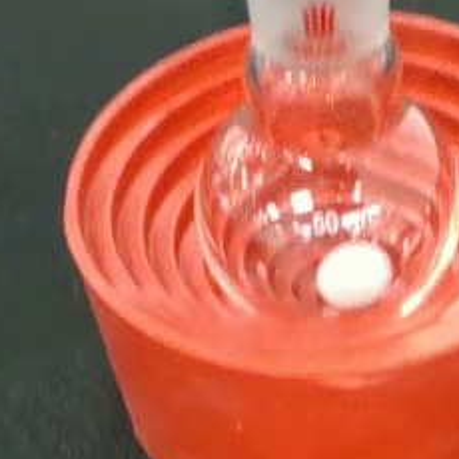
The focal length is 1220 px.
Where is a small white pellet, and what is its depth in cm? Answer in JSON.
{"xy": [356, 278], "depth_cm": 20.5}
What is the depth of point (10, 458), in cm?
24.5
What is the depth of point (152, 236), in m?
0.228
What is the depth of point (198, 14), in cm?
33.4
